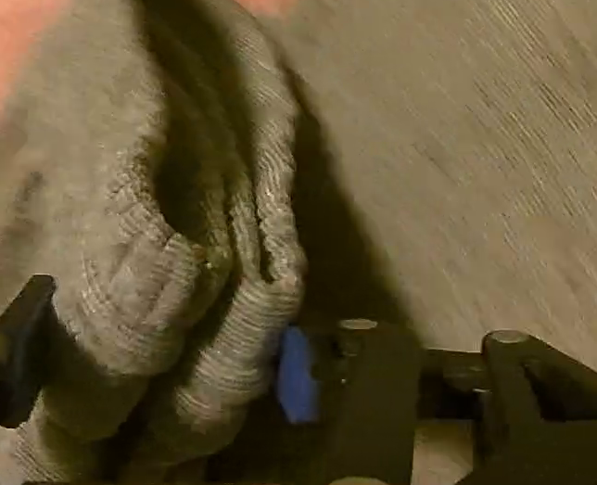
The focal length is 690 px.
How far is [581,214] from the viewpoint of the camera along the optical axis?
0.157 meters

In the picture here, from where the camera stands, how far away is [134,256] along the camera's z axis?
0.117m

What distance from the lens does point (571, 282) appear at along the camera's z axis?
15.5cm

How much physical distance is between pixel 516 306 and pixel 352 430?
9.9 centimetres

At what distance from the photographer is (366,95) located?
20.9cm

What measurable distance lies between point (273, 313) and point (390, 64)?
0.108 meters

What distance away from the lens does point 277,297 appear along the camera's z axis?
13.1 centimetres

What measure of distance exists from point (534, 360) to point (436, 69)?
4.89 inches

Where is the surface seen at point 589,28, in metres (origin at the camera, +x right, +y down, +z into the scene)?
(0.079, -0.053, 0.166)

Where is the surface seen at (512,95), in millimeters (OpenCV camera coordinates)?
(59, -37, 178)

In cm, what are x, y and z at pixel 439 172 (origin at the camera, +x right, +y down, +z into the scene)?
(3.9, -1.8, 18.7)

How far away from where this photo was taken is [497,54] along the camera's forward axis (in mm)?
182

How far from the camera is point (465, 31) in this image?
7.50 inches

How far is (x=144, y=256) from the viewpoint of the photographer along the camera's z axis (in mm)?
117

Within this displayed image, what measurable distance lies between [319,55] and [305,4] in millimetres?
27

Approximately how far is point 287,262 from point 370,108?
8.7 cm

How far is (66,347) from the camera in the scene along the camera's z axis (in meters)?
0.118

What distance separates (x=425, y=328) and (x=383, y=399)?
0.319 feet
